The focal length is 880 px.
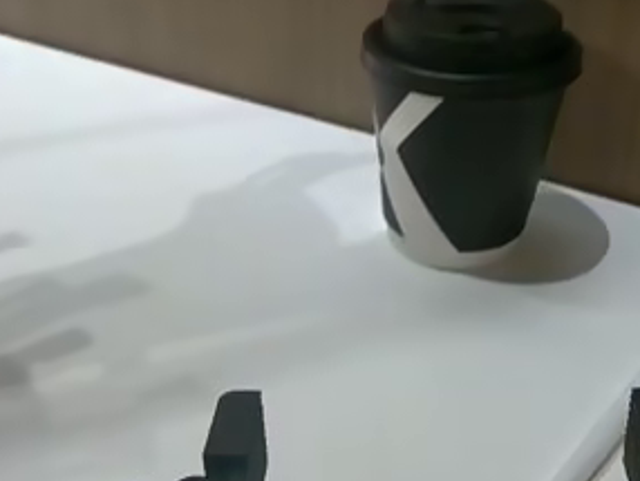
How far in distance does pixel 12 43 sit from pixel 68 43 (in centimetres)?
4.7

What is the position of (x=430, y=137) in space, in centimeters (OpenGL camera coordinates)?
(4.5, 4.1, -35.1)

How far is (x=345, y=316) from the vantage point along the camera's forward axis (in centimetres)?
37.2

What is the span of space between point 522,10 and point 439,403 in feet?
0.530

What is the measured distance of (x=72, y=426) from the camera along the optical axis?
324mm

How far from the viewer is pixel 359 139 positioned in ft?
1.655

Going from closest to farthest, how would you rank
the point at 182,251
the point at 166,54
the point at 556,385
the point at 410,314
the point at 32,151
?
the point at 556,385, the point at 410,314, the point at 182,251, the point at 32,151, the point at 166,54

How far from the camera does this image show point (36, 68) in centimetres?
59.2

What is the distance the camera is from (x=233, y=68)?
0.543 meters

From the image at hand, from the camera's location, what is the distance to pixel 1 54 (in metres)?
0.611

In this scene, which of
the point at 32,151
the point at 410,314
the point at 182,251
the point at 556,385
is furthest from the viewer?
the point at 32,151

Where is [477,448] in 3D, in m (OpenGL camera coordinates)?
(0.056, -0.074, -0.310)

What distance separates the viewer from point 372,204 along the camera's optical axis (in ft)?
1.462

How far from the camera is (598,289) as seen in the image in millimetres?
382

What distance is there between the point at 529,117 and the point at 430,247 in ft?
0.256

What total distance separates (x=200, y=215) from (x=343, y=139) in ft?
0.351

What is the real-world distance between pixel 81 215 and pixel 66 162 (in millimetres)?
59

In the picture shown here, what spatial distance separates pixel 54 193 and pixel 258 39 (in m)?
0.150

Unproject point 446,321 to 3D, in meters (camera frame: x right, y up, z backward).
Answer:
(0.053, -0.034, -0.368)

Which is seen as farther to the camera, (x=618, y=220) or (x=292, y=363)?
(x=618, y=220)

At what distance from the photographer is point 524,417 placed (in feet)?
1.057

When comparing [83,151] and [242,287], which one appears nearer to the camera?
[242,287]

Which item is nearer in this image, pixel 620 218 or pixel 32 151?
pixel 620 218
